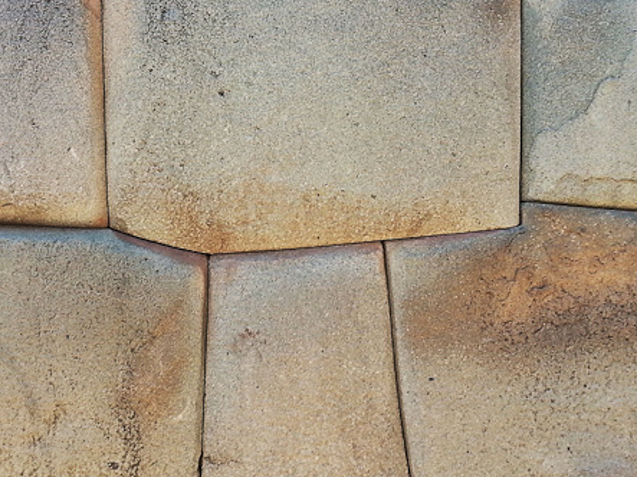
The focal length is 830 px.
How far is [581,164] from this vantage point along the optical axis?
65.8 inches

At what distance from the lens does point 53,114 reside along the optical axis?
5.40 feet

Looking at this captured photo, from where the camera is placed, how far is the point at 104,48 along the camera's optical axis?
166 cm

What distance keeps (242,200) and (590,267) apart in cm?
71

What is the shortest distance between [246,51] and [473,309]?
694 millimetres

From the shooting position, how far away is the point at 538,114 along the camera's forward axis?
167 cm

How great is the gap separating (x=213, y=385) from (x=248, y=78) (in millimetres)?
626

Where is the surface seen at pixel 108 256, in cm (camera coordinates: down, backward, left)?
(4, -167, 42)

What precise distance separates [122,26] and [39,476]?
3.05 feet

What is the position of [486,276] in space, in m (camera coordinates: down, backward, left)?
(0.08, -1.70, -0.34)

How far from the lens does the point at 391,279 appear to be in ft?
5.57

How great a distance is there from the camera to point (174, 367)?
169 cm

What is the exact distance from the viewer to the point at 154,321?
5.51 ft

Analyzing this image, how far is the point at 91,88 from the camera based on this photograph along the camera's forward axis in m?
1.65

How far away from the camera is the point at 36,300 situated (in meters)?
1.67

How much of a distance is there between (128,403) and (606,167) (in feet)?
3.51

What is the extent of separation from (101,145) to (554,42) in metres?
0.94

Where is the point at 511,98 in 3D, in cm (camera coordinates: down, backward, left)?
(-28, -167, -38)
